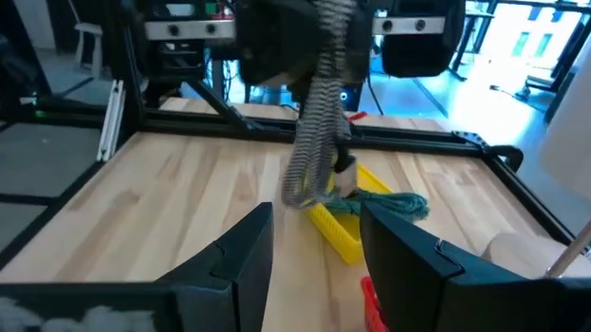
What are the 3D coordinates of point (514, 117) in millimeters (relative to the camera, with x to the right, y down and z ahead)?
(2202, -491, 3076)

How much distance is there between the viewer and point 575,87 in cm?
27.4

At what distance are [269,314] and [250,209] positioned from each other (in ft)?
0.561

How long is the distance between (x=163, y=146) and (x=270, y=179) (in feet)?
0.758

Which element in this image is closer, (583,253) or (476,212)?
(583,253)

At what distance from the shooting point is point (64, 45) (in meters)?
3.492

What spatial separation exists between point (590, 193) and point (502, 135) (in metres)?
2.905

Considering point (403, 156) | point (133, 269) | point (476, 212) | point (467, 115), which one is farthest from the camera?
point (467, 115)

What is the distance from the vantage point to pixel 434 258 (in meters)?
0.069

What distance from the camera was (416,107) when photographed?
304.9 centimetres

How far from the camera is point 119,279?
34.8 cm

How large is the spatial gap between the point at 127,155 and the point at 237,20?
496 mm

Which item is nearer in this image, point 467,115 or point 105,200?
point 105,200

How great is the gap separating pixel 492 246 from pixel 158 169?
516 millimetres

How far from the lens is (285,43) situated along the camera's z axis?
13.3 cm

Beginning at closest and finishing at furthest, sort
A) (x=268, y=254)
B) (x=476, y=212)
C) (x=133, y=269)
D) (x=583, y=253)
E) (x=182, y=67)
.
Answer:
(x=268, y=254), (x=182, y=67), (x=133, y=269), (x=583, y=253), (x=476, y=212)

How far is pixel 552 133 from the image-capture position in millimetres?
296

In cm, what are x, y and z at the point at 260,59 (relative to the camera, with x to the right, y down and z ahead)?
(-1.8, -5.6, 16.1)

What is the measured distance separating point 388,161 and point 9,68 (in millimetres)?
749

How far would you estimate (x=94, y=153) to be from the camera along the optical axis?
1.827 feet

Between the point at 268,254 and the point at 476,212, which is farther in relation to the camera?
the point at 476,212

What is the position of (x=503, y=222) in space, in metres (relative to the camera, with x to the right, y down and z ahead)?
(0.327, 0.089, 0.481)

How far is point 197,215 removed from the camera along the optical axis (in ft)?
1.452
